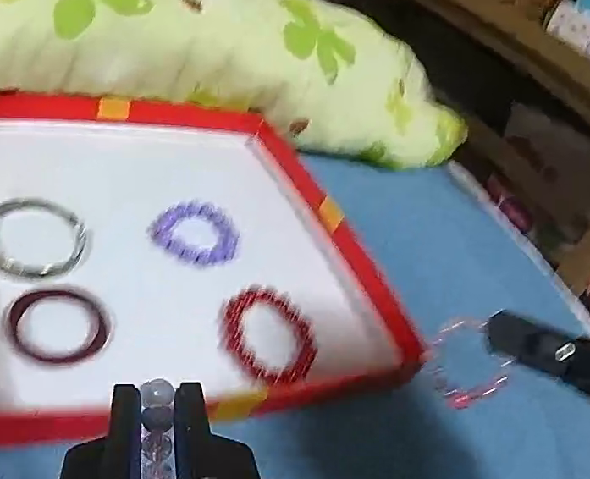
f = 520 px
the depth at pixel (x=526, y=371) in centimeters? Format: JSON
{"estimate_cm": 41.4}

Pixel (x=328, y=233) and pixel (x=77, y=311): distance in centimeters? Format: JSON
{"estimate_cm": 20.2}

distance camera pixel (x=209, y=286)
Answer in centimeters. Format: JSON
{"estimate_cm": 30.6}

